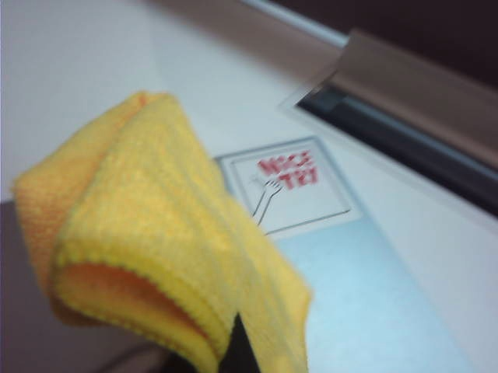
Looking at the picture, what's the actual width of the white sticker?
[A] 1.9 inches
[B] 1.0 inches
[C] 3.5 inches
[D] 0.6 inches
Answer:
C
